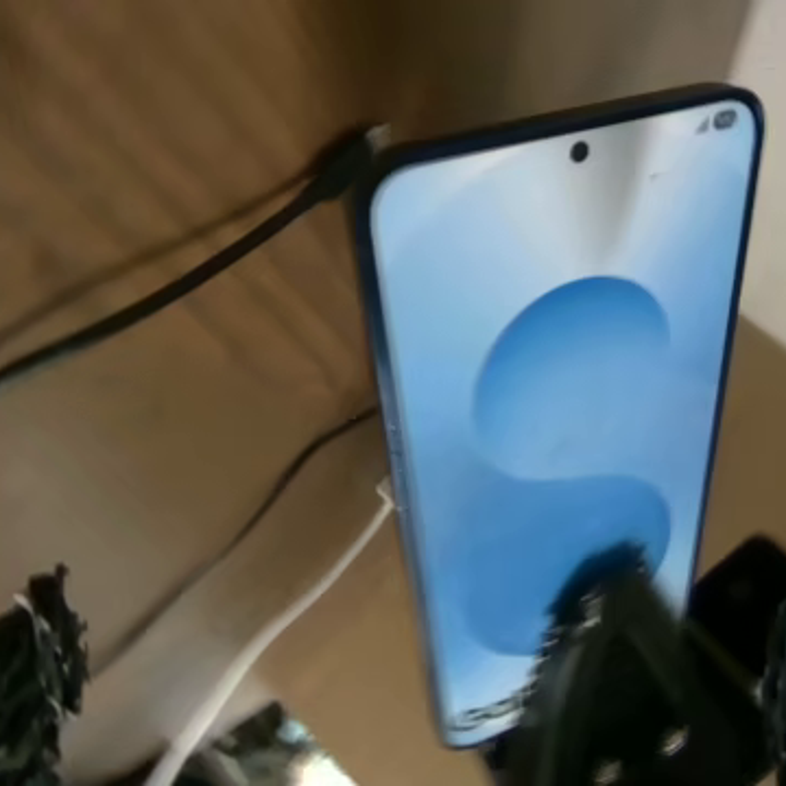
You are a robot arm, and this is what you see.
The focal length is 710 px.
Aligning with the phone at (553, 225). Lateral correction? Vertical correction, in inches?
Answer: right by 0.9 and up by 1.7
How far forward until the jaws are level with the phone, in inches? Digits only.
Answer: 2.1
